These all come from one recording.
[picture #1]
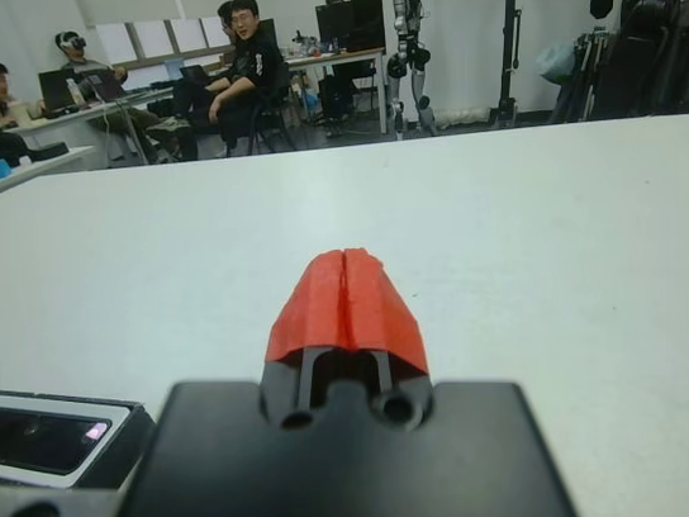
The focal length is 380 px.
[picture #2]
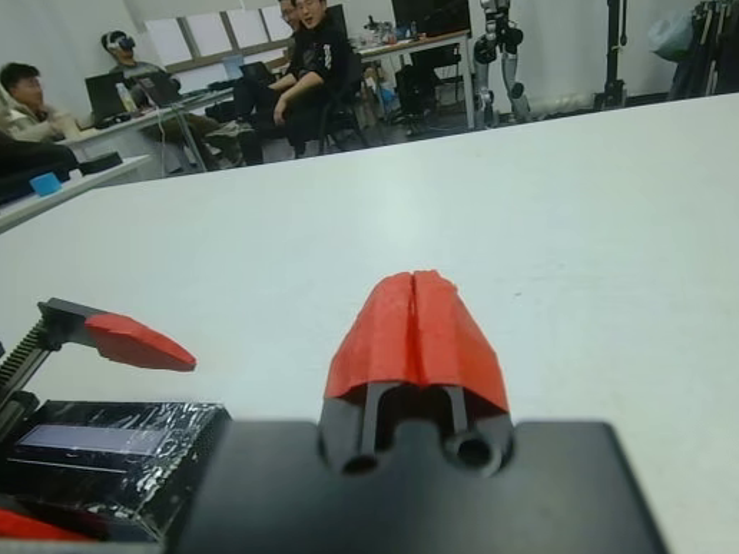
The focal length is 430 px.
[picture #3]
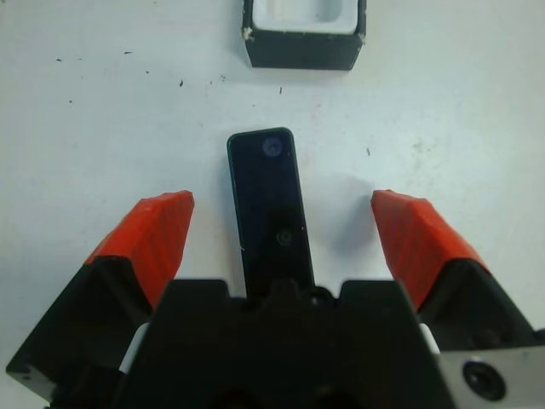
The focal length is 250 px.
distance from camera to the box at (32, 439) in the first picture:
0.17 m
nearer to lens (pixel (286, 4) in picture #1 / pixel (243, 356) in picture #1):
pixel (243, 356) in picture #1
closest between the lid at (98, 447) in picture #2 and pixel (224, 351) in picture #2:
the lid at (98, 447) in picture #2
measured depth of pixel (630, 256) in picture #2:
0.25 m
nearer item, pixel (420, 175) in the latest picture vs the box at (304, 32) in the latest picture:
the box at (304, 32) in the latest picture
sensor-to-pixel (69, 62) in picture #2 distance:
3.32 m
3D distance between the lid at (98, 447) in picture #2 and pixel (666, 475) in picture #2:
0.22 m
